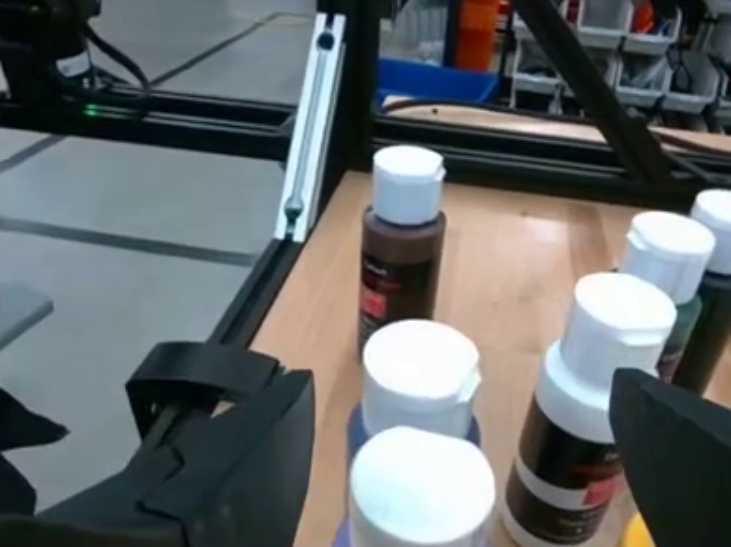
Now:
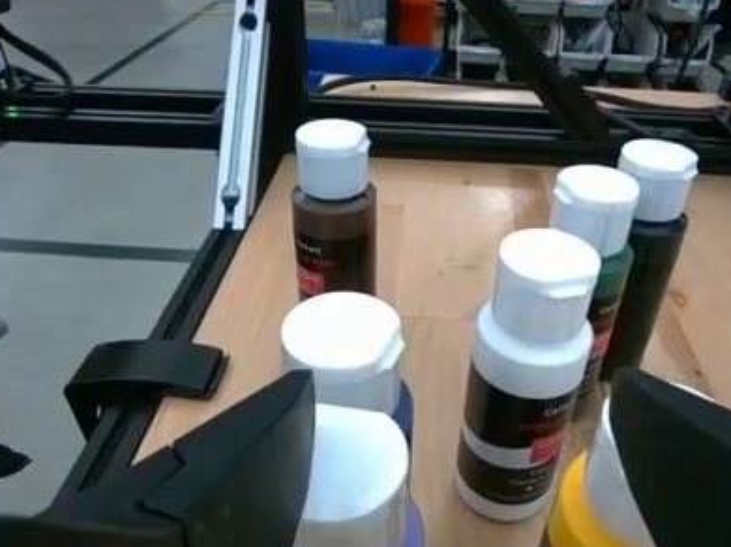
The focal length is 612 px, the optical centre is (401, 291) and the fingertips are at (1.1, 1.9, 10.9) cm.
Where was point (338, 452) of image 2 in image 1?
[422, 480]
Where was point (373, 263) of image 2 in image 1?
[436, 289]
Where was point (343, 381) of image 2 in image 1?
[421, 410]
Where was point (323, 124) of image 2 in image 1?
[401, 150]
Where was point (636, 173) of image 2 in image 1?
[710, 223]
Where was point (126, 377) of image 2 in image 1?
[185, 378]
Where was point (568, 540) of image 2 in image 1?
out of view
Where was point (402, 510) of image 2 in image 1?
[481, 541]
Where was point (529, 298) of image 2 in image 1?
[602, 343]
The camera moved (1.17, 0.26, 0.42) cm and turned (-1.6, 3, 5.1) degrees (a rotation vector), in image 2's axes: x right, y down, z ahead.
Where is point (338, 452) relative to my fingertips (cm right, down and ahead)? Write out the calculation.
In image 1: (422, 480)
Lens distortion: small
Without the rotation = (422, 480) rotated by (1.6, -3, -5.1) degrees = (406, 460)
Shift in x = 406 - 338 = 68 px
Pixels from centre = 406 - 401 = 5 px
Depth = (focal length × move right - pixels from centre × move ahead) / shift = (612 × 1.17 - 5 × 0.42) / 68 = (716.04 - 2.1) / 68 = 713.94 / 68 = 10.5 cm
Right of the camera = (x - centre x) × depth / focal length = (338 - 401) × 10.5 / 612 = -1.1 cm
Down from the camera = (y - centre y) × depth / focal length = (452 - 291) × 10.5 / 612 = 2.8 cm
Offset = (right, down, depth) - fingertips = (-1.1, 2.8, 10.5) - (1.1, 1.9, 10.9) = (-2.2, 0.9, -0.4) cm
Between the fingers? maybe
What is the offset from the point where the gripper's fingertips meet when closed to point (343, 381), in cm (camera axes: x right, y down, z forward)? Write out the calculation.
In image 1: (421, 410)
Lens distortion: small
Without the rotation = (421, 410) rotated by (1.6, -3, -5.1) degrees = (399, 391)
Shift in x = 399 - 343 = 56 px
Pixels from centre = 399 - 401 = -2 px
Depth = (focal length × move right - pixels from centre × move ahead) / shift = (612 × 1.17 - (-2) × 0.42) / 56 = (716.04 - (-0.84)) / 56 = 716.88 / 56 = 12.8 cm
Right of the camera = (x - centre x) × depth / focal length = (343 - 401) × 12.8 / 612 = -1.2 cm
Down from the camera = (y - centre y) × depth / focal length = (381 - 291) × 12.8 / 612 = 1.9 cm
Offset = (right, down, depth) - fingertips = (-1.2, 1.9, 12.8) - (1.1, 1.9, 10.9) = (-2.3, 0.0, 1.9) cm
Between the fingers? no
